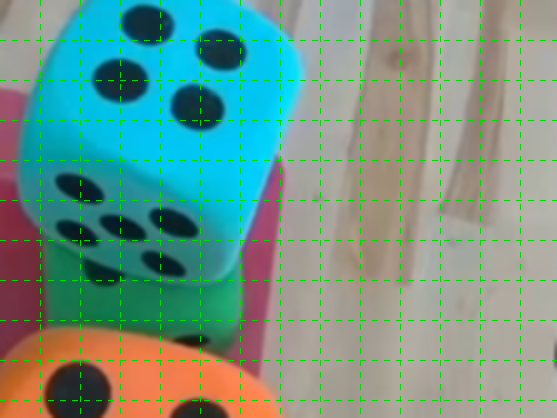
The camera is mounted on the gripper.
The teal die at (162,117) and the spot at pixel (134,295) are 3.3 inches apart.
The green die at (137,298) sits 11.9 inches from the camera.
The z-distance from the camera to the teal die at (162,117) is 9.7 inches.
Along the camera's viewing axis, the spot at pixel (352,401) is 15.2 inches out.
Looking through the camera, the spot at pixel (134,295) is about 11.9 inches away.
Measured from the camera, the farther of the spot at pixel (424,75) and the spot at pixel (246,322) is the spot at pixel (424,75).
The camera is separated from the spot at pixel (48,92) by 9.6 inches.
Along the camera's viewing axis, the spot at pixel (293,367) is 15.2 inches out.
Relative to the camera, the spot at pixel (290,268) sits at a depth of 16.2 inches.
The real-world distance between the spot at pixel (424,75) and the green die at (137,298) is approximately 10.3 inches.
